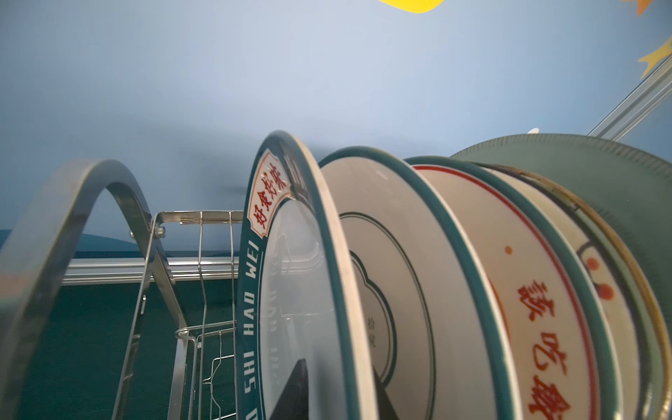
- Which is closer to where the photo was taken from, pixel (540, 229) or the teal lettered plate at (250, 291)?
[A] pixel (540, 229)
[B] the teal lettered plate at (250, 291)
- [A] pixel (540, 229)
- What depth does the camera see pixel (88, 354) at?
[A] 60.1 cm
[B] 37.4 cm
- [B] 37.4 cm
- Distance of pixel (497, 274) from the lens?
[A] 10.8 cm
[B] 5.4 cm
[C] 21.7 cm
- [A] 10.8 cm
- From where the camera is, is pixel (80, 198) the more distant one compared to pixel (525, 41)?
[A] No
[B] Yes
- [A] No
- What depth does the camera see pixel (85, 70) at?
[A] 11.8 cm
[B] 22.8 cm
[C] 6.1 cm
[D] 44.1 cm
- [B] 22.8 cm
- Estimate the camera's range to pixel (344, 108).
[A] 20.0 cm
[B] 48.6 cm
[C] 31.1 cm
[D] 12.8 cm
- [C] 31.1 cm
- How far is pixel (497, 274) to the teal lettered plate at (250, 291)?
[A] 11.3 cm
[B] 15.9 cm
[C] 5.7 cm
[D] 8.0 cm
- [B] 15.9 cm
